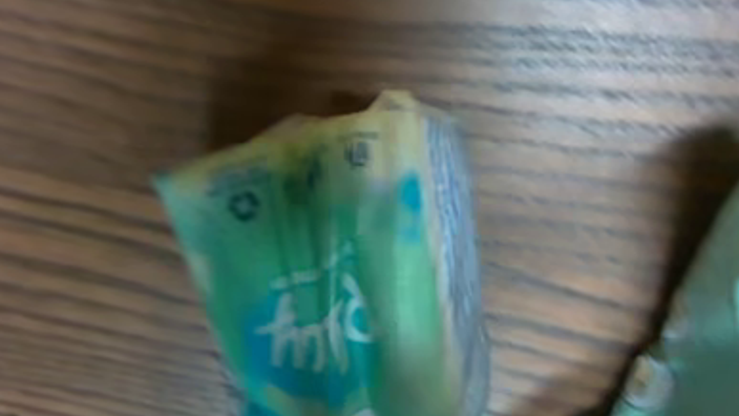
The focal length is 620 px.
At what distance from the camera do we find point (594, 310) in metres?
0.128

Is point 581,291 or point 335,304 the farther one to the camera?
point 581,291

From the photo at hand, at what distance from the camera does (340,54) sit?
11.7 cm

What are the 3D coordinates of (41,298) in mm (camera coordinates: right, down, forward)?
(-72, 20, 137)

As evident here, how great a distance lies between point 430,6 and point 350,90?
21 mm

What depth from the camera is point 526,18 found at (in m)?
0.113

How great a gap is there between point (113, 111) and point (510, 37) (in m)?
0.077

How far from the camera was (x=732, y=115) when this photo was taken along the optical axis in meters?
0.115

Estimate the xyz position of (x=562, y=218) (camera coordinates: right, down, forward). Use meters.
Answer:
(0.039, 0.002, 0.123)

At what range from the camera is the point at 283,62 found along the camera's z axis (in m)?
0.118

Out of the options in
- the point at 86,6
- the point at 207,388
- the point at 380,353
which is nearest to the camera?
the point at 380,353

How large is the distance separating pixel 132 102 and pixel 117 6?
17 millimetres

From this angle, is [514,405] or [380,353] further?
[514,405]

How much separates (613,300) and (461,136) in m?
0.048

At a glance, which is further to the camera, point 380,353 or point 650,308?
point 650,308

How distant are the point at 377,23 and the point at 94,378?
0.101m

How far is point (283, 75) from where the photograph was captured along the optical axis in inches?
4.69

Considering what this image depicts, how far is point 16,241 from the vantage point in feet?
0.437

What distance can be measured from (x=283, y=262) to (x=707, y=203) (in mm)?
85

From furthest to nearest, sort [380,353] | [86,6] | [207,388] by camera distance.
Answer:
[207,388], [86,6], [380,353]

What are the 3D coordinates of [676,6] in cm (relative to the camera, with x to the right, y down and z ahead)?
(5.5, -3.6, 11.0)

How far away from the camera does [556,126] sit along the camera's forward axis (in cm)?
11.8

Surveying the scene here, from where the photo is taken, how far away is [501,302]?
12.9 centimetres
